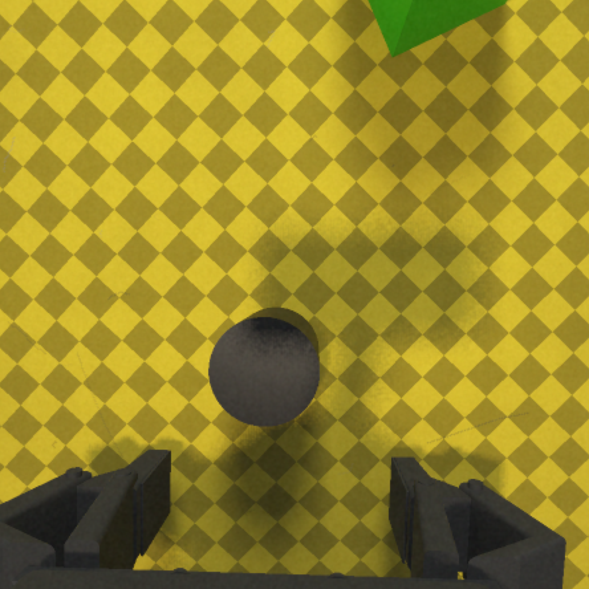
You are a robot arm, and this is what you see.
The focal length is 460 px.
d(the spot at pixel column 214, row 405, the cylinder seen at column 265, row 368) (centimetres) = 5.3
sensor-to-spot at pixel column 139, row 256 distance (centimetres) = 17.6
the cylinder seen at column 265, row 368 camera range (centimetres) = 13.4
